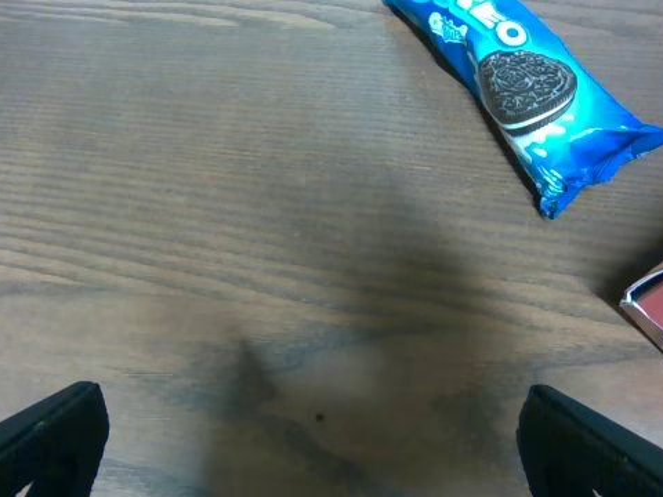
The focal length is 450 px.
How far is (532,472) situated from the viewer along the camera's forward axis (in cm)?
9.1

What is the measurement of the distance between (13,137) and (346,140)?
184 mm

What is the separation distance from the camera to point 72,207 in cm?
21.5

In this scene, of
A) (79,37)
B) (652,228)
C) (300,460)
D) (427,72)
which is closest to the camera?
(300,460)

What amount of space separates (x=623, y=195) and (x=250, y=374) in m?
0.185

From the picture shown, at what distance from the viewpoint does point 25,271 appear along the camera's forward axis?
19.9 cm

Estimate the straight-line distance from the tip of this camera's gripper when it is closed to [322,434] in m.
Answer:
0.079

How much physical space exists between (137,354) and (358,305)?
0.093 m

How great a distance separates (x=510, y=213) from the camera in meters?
0.207

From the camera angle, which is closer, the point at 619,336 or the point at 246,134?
the point at 619,336

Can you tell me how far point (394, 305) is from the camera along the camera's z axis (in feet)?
0.616

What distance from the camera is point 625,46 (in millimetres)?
256

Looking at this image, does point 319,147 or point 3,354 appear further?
point 319,147

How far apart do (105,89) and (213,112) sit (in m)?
0.070

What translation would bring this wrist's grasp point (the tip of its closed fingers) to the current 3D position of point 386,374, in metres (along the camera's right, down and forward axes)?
(0.027, 0.015, 0.080)

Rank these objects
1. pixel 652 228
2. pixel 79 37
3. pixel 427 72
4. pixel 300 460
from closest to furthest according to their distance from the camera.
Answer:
1. pixel 300 460
2. pixel 652 228
3. pixel 427 72
4. pixel 79 37

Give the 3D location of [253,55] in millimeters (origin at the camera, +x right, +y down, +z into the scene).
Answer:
(-46, -113, 261)

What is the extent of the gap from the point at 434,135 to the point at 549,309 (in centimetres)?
9.9

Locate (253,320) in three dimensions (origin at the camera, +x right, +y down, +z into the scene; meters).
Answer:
(-0.033, 0.030, 0.186)

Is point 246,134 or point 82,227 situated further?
point 246,134

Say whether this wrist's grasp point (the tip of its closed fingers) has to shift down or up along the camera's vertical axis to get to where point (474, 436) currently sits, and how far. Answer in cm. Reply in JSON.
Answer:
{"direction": "down", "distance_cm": 3.4}

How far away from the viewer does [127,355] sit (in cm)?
18.0

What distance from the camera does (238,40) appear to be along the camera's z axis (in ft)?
0.878

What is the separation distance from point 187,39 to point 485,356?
0.802 feet

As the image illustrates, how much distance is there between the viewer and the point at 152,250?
0.665 feet

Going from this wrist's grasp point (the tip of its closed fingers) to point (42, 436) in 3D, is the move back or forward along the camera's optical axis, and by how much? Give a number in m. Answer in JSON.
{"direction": "back", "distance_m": 0.022}

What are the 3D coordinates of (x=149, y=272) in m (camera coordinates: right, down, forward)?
(-0.082, 0.011, 0.197)
